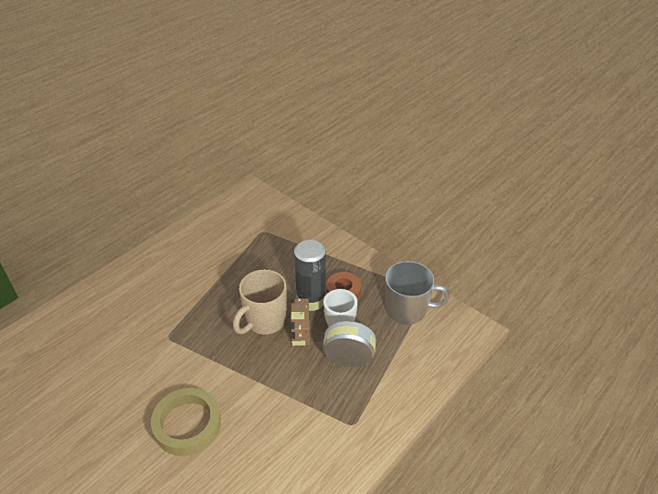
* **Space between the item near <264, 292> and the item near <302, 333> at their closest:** 0.008 meters
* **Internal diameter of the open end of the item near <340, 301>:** 0.049 meters
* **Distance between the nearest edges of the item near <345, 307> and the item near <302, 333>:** 0.026 meters
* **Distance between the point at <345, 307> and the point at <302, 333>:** 0.105 meters
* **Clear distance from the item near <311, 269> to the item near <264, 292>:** 0.024 meters
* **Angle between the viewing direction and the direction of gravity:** 46 degrees
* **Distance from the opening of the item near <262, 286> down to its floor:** 0.083 meters
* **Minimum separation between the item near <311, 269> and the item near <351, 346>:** 0.085 meters
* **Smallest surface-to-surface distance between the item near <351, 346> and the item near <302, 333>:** 0.028 meters
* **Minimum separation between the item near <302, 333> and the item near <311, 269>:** 0.006 meters
